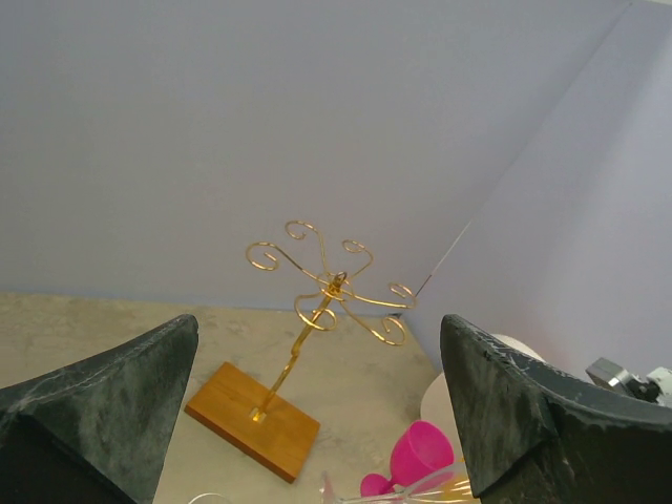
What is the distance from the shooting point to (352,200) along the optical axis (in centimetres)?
88.3

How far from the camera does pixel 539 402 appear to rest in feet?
0.253

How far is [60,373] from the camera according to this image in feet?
0.294

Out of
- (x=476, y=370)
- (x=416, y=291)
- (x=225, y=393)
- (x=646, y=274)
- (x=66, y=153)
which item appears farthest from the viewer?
(x=416, y=291)

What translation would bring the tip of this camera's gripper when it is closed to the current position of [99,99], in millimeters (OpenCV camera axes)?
(-332, -244, 419)

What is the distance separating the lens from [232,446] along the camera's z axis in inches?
25.80

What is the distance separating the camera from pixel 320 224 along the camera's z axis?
35.04 inches

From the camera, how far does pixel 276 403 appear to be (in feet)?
2.417

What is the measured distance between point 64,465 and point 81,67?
61.6cm

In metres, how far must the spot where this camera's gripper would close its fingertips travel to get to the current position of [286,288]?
0.838

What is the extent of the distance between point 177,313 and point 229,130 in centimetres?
38.2

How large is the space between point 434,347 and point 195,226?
710 millimetres

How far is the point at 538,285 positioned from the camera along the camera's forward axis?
3.026ft

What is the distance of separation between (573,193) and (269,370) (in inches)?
29.35

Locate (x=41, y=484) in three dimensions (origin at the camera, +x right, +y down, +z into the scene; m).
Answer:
(-0.052, 0.040, 0.070)

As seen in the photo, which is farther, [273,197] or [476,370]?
[273,197]

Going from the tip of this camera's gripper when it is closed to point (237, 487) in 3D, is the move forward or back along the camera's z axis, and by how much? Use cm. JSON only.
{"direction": "forward", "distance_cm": 46.1}

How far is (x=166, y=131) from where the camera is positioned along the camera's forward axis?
633mm

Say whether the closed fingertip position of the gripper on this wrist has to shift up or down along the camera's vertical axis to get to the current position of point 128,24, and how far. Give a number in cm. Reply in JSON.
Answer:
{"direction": "up", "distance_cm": 32.6}

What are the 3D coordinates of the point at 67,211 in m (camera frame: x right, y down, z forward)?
(-0.439, -0.071, 0.648)

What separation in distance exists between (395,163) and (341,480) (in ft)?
2.024

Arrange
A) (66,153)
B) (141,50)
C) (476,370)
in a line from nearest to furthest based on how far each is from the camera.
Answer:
(476,370) < (141,50) < (66,153)

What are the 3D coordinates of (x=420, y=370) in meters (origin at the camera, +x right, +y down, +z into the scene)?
(0.204, 0.295, 1.051)

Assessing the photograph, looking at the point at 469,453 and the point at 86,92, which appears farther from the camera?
the point at 86,92

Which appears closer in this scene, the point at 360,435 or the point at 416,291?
the point at 360,435

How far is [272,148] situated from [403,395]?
0.620 meters

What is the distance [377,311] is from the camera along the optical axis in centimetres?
118.7
